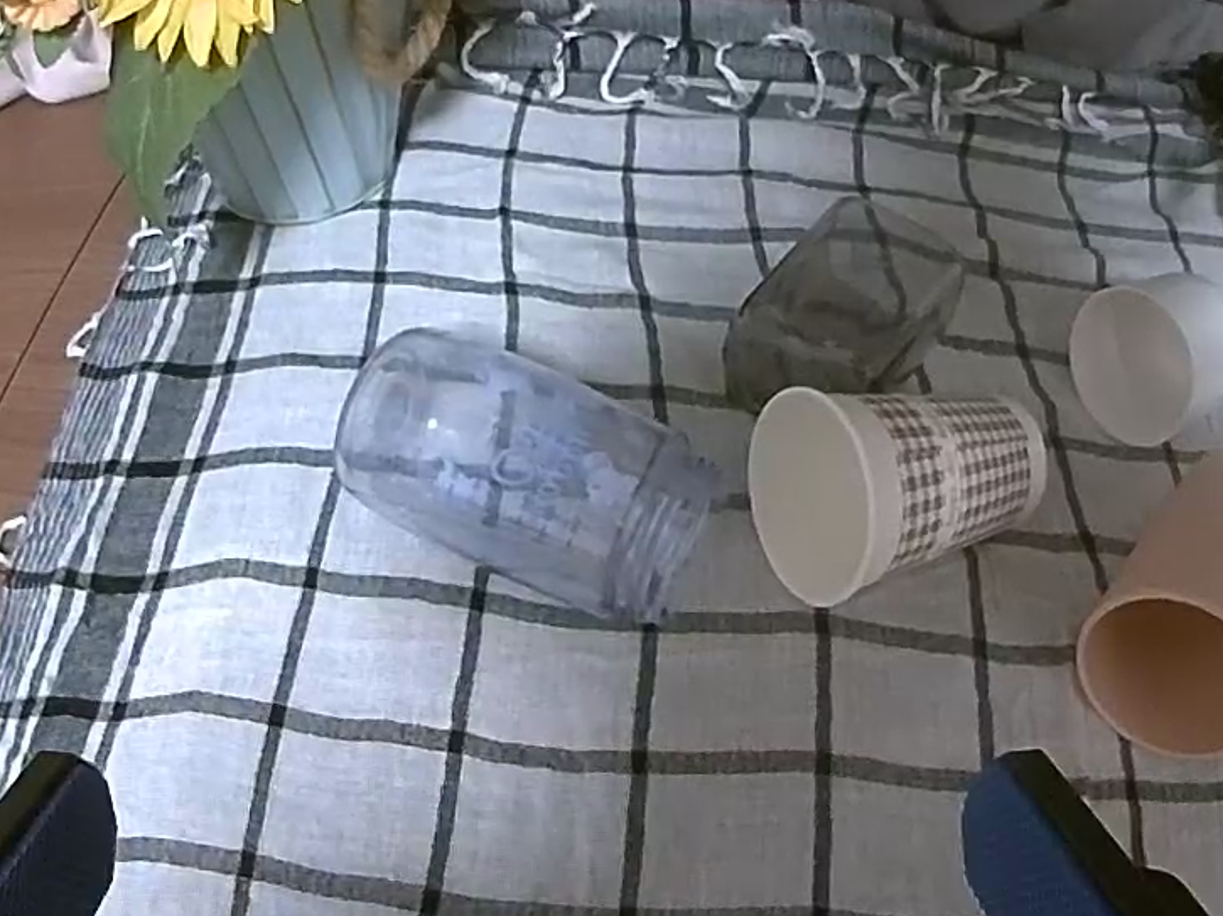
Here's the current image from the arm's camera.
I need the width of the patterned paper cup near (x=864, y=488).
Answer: 0.058 metres
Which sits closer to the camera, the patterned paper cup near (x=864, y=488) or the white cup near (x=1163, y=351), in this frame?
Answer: the patterned paper cup
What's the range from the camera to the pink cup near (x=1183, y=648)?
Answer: 0.332 metres
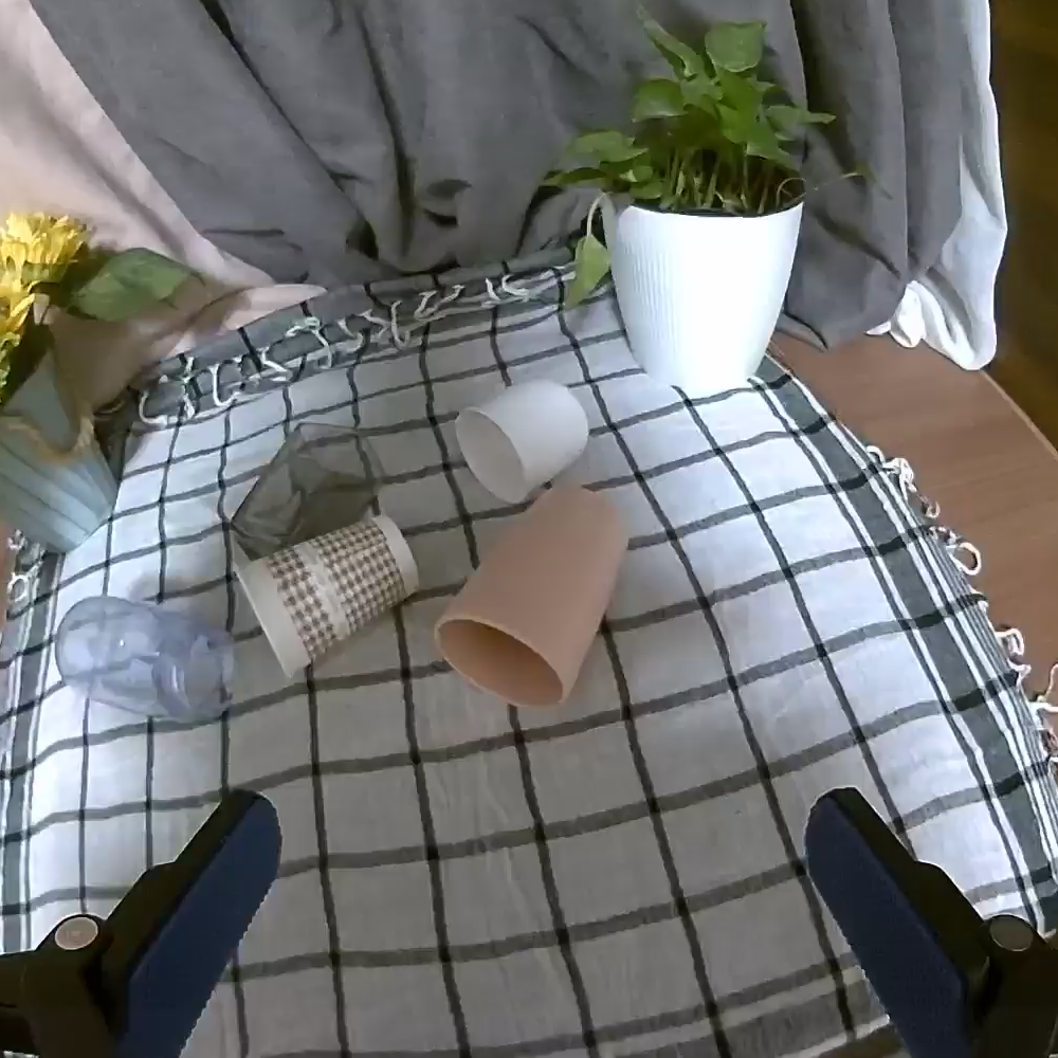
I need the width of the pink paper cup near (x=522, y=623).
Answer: 0.066 metres
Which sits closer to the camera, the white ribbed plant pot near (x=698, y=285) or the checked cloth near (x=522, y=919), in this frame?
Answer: the checked cloth
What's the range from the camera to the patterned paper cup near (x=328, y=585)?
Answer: 0.342 metres
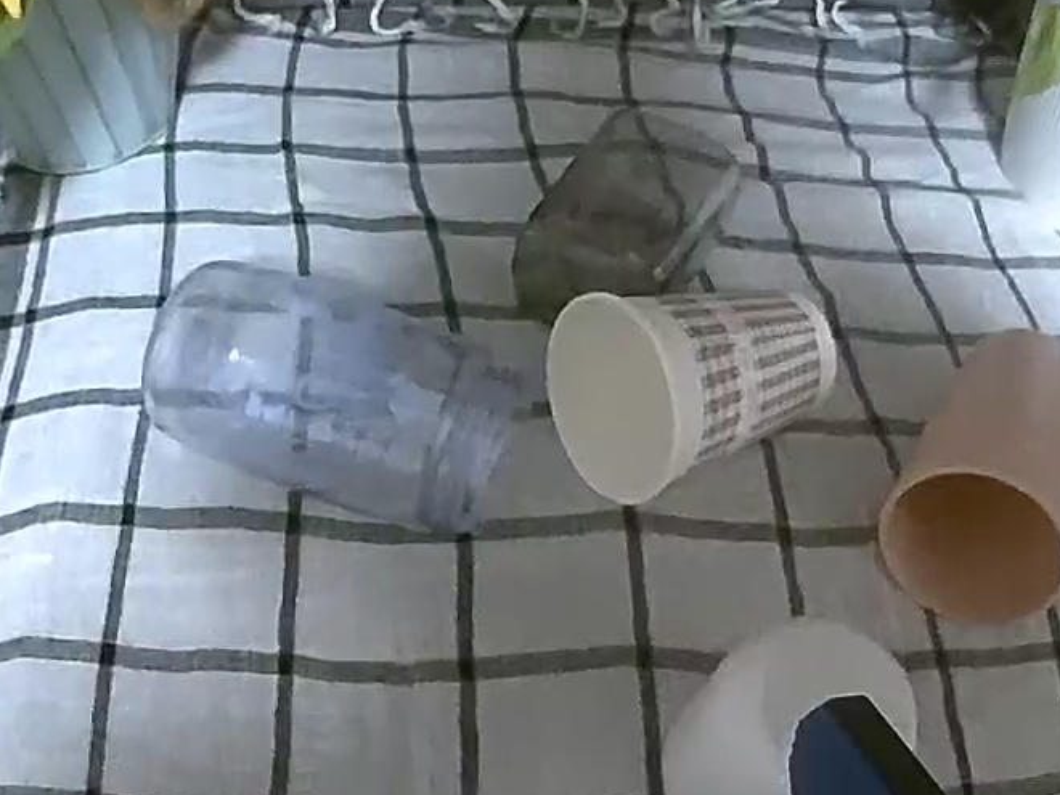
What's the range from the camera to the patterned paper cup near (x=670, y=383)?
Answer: 0.305 metres
